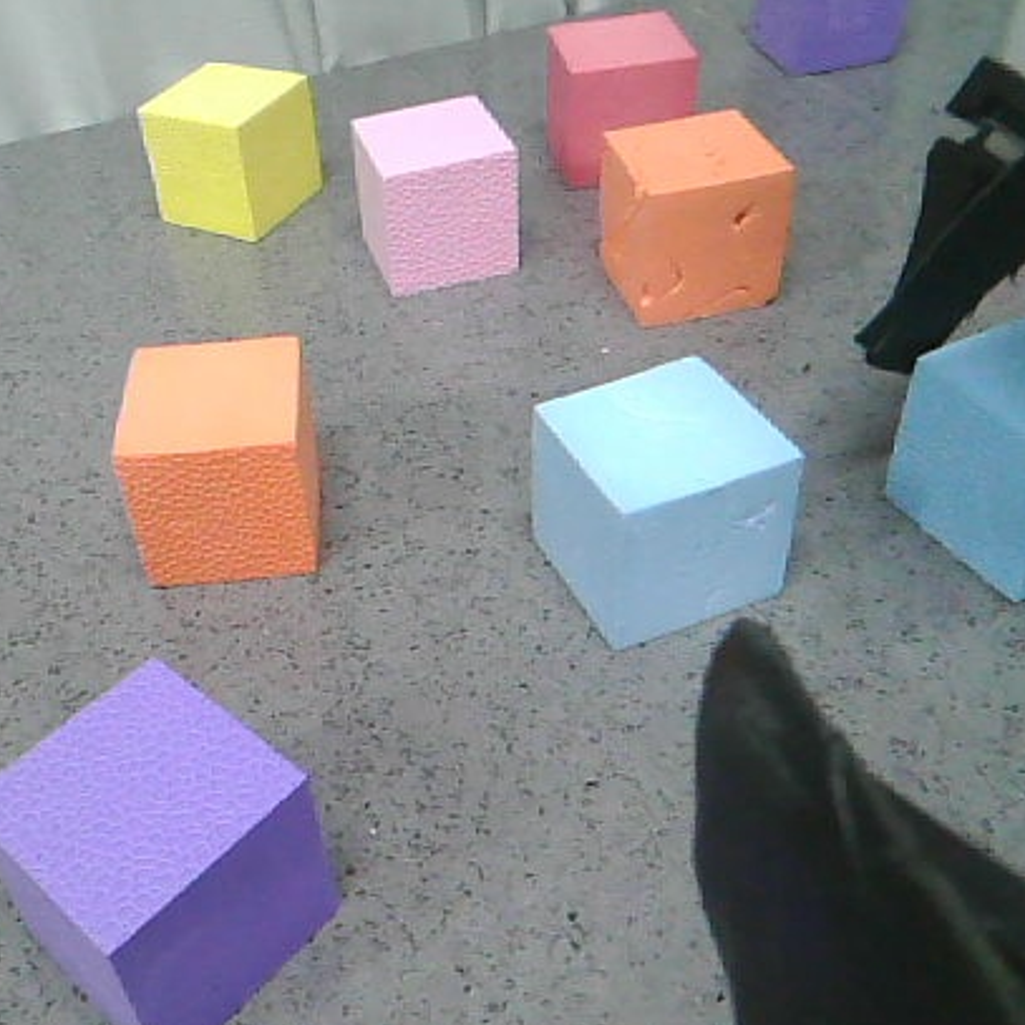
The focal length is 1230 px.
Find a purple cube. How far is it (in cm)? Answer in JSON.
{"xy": [157, 855], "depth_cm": 28.1}
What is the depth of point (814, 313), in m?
0.515
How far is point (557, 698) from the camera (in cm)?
37.7
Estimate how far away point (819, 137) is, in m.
0.629
